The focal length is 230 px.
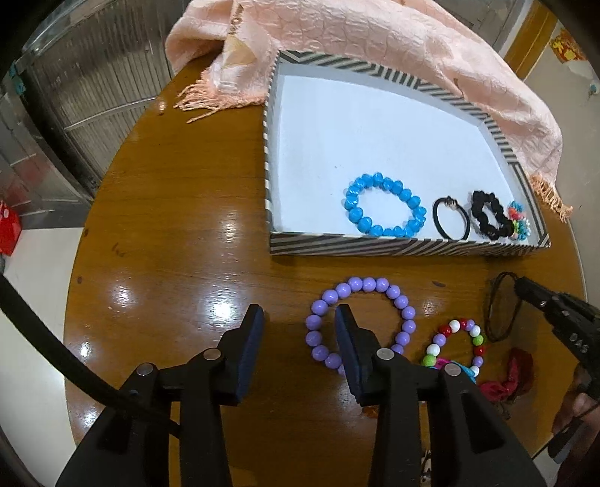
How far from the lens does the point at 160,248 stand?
13.9cm

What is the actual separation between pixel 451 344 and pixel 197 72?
423 millimetres

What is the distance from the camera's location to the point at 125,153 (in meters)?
0.165

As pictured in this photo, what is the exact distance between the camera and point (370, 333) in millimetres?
92

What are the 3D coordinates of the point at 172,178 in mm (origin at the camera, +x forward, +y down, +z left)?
(160, -59, 104)

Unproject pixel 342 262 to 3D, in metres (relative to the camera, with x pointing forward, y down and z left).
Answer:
(0.151, 0.007, -0.028)

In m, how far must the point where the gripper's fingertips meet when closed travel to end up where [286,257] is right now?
0.036

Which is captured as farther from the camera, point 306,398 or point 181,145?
point 181,145

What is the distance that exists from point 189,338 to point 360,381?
104 mm

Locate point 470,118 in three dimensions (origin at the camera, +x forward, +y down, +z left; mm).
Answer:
(241, -208, -265)

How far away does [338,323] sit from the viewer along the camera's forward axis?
109 mm

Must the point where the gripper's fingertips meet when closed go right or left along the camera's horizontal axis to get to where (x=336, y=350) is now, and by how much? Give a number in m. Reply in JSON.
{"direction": "right", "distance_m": 0.022}

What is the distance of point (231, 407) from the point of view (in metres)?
0.110

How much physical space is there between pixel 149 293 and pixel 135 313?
0.060 ft

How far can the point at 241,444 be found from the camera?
10.1 centimetres

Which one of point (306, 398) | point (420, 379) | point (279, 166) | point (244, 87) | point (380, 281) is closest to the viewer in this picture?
point (420, 379)

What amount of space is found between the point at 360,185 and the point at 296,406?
156 mm

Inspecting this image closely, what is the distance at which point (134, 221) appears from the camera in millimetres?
143

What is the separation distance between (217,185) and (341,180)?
3.71 inches

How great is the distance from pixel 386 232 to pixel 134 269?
178mm

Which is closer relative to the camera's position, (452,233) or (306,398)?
(306,398)

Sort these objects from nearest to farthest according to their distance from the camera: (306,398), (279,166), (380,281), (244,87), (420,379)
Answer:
(420,379), (306,398), (380,281), (279,166), (244,87)

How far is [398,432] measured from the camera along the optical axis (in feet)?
0.140

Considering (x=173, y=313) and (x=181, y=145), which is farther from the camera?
(x=181, y=145)

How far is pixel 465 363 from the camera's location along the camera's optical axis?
0.434 feet

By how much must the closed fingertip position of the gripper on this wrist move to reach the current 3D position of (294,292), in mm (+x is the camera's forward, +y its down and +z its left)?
(10, -10, 4)

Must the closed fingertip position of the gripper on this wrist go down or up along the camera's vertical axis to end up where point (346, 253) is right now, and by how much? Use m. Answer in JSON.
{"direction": "up", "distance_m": 0.034}
